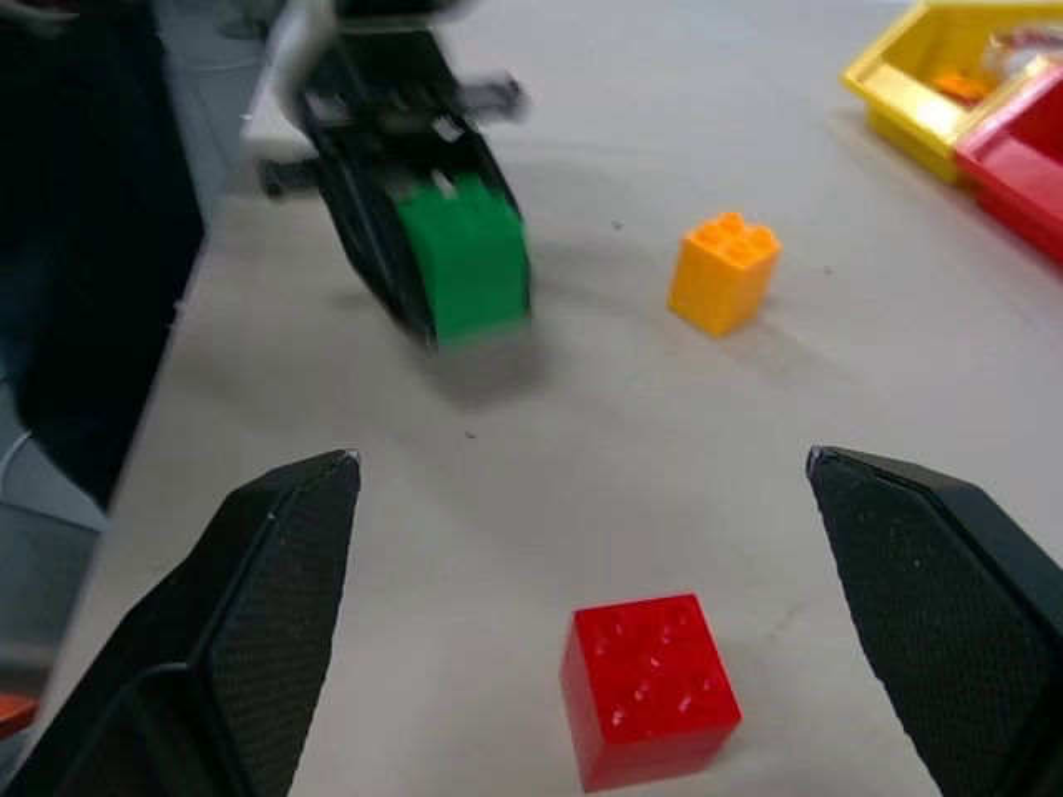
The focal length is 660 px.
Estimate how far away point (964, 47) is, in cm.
46.4
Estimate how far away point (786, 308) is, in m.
0.302
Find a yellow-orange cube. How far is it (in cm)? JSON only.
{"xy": [724, 266], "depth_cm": 25.9}
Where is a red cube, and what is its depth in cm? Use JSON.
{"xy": [651, 706], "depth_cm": 14.0}
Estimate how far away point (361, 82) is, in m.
0.216
